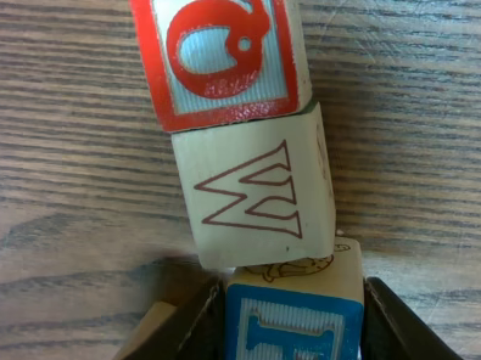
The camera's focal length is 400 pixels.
What is the up/down distance the TCP must travel in the tool frame to align with the whitish block at [259, 185]?
up: 32mm

Work out how far the whitish block at [259, 185] is from the camera's viewpoint.
80mm

side-to-side offset of the whitish block at [259, 185] from fingertips
left: 6mm

